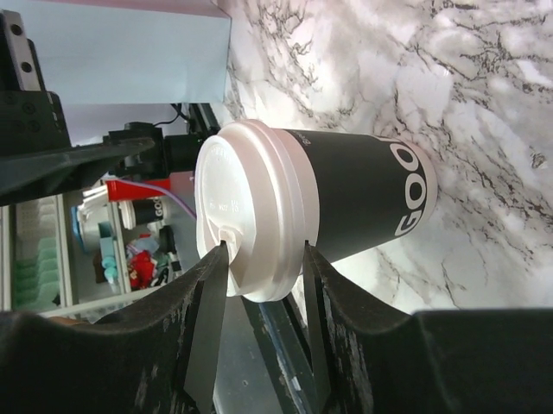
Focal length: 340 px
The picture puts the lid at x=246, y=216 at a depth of 143 mm.
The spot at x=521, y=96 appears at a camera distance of 155 mm.
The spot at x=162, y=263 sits 2277 mm from the camera.
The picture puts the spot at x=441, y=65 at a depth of 187 mm.
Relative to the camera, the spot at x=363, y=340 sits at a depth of 43 mm.
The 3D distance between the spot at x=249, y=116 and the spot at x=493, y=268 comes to 318 mm.
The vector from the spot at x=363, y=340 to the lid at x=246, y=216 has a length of 103 mm.
